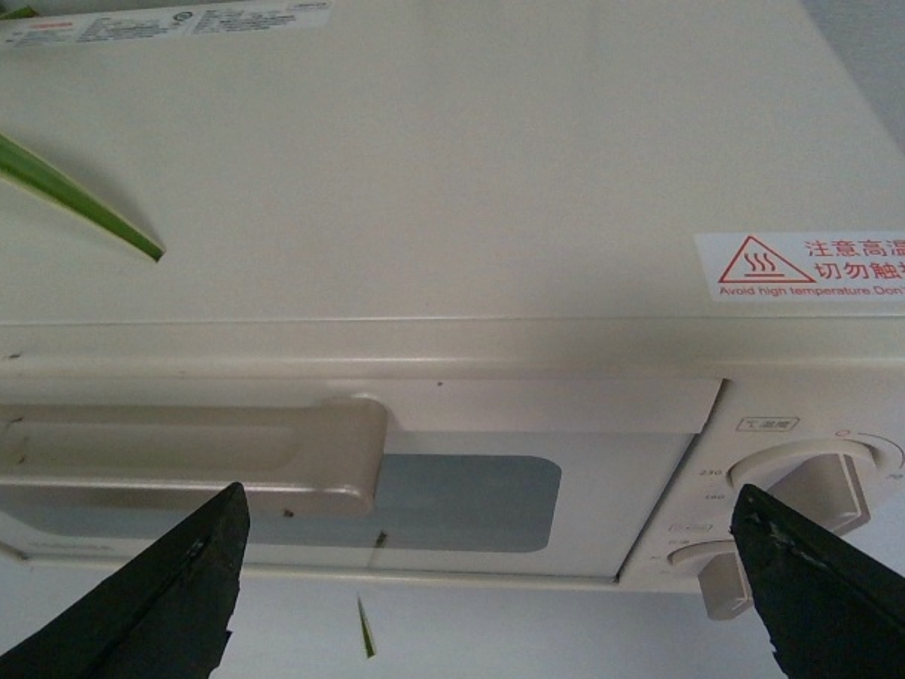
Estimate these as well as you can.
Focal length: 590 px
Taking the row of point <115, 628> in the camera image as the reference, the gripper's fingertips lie above it.
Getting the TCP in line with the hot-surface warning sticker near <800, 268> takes 78 millimetres to the right and 21 millimetres up.
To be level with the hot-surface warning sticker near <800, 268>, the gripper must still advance 53 millimetres.
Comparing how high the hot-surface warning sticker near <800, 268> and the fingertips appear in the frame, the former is higher.
